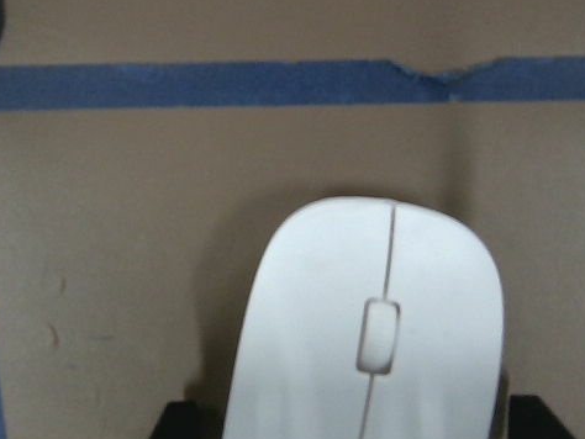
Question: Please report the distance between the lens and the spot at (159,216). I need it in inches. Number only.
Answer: 5.3

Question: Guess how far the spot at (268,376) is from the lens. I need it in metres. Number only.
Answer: 0.120

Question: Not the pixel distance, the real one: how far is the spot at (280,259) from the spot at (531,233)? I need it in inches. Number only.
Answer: 2.4

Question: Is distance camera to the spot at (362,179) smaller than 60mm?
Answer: No

